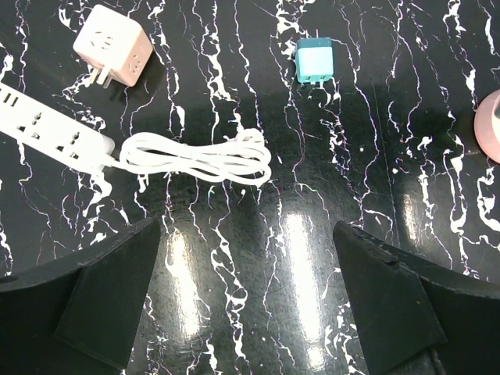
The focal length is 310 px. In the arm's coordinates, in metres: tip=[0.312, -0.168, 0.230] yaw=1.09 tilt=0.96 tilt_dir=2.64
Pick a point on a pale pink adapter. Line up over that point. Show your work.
Pale pink adapter: pixel (112, 42)
Going straight down, the gripper lands at: (243, 224)
Gap right in the picture ≈ -0.143 m
Gap up in the picture ≈ 0.192 m
Picture right, in the arm's axes = (cos(yaw), sin(yaw)) = (cos(1.09), sin(1.09)) = (0.462, 0.887)
Picture up, in the arm's axes = (-sin(yaw), cos(yaw)) = (-0.887, 0.462)
Move = gap right × picture right + gap up × picture up = -0.143 × (0.462, 0.887) + 0.192 × (-0.887, 0.462) = (-0.236, -0.038) m
New position = tip + move = (0.312, -0.168) + (-0.236, -0.038) = (0.076, -0.206) m
Distance to move = √((-0.236)² + (-0.038)²) = 0.239 m
Already lined up (within 0.02 m)? 0.239 ≥ 0.02, so no
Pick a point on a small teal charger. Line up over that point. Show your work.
Small teal charger: pixel (315, 51)
Going straight down, the gripper lands at: (243, 224)
Gap right in the picture ≈ 0.082 m
Gap up in the picture ≈ 0.203 m
Picture right, in the arm's axes = (cos(yaw), sin(yaw)) = (cos(1.09), sin(1.09)) = (0.462, 0.887)
Picture up, in the arm's axes = (-sin(yaw), cos(yaw)) = (-0.887, 0.462)
Move = gap right × picture right + gap up × picture up = 0.082 × (0.462, 0.887) + 0.203 × (-0.887, 0.462) = (-0.142, 0.167) m
New position = tip + move = (0.312, -0.168) + (-0.142, 0.167) = (0.170, -0.001) m
Distance to move = √((-0.142)² + 0.167²) = 0.219 m
Already lined up (within 0.02 m)? 0.219 ≥ 0.02, so no
